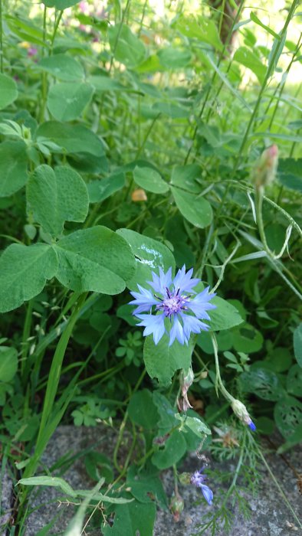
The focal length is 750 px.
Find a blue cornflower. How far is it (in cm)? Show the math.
Position in the image: (172, 305)
Edges: (130, 303), (215, 308)
Apparent size = sqrt((215 - 130)**2 + (308 - 303)**2) = 85 px
Real size ~ 4.0 cm
Distance = focal length * real size / apparent size = 750 * 4.0 / 85 = 35.3 cm
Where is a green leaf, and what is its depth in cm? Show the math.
Position in the image: (94, 261)
Edges: (57, 255), (134, 267)
Apparent size = sqrt((134 - 57)**2 + (267 - 255)**2) = 78 px
Real size ~ 3.8 cm
Distance = focal length * real size / apparent size = 750 * 3.8 / 78 = 36.5 cm
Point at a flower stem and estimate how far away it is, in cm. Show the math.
Position in the image: (218, 372)
Edges: (211, 333), (230, 403)
Apparent size = sqrt((230 - 211)**2 + (403 - 333)**2) = 73 px
Real size ~ 3.4 cm
Distance = focal length * real size / apparent size = 750 * 3.4 / 73 = 34.9 cm
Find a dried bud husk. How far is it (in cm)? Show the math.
Position in the image: (185, 388)
Edges: (182, 410), (189, 367)
Apparent size = sqrt((189 - 182)**2 + (410 - 367)**2) = 44 px
Real size ~ 2.1 cm
Distance = focal length * real size / apparent size = 750 * 2.1 / 44 = 35.8 cm
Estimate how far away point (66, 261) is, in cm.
37.3
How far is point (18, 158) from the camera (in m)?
0.44
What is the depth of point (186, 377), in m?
0.36
